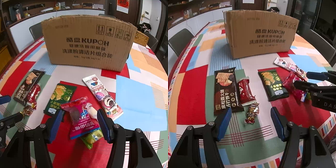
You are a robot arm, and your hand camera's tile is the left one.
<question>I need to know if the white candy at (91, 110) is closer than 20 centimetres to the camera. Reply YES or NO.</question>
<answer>YES</answer>
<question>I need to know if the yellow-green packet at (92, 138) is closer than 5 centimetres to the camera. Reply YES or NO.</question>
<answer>NO</answer>
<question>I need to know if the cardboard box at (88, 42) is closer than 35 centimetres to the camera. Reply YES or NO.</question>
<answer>YES</answer>
